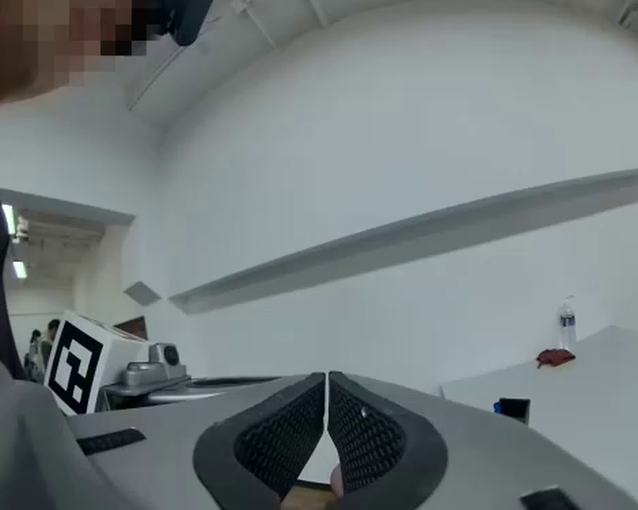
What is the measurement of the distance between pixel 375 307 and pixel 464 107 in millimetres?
758

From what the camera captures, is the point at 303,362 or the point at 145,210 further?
the point at 145,210

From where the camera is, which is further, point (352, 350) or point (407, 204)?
point (352, 350)

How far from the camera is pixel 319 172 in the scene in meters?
0.68

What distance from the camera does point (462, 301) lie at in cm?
59.3

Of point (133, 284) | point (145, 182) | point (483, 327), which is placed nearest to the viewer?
point (483, 327)

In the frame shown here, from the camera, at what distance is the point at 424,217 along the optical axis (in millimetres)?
593

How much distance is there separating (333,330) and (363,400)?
0.67m

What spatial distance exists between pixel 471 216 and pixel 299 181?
1.981 ft

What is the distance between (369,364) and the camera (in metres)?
0.65

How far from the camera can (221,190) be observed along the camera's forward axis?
837 millimetres

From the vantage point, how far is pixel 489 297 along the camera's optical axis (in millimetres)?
570

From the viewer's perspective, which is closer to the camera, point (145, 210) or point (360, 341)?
point (360, 341)

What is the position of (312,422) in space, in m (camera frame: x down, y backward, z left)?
(0.084, -0.084, 0.003)

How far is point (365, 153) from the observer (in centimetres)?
63.0

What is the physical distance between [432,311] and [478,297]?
172 millimetres

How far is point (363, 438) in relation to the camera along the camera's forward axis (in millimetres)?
63

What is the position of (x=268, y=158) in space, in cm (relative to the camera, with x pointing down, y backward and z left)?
(-38.3, -76.4, 19.8)

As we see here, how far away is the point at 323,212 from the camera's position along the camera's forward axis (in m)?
0.66

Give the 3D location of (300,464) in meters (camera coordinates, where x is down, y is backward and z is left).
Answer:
(0.102, -0.071, 0.009)

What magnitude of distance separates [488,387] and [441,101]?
0.98 meters

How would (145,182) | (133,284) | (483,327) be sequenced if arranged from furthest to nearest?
(145,182)
(133,284)
(483,327)

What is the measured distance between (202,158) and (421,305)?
1175 millimetres
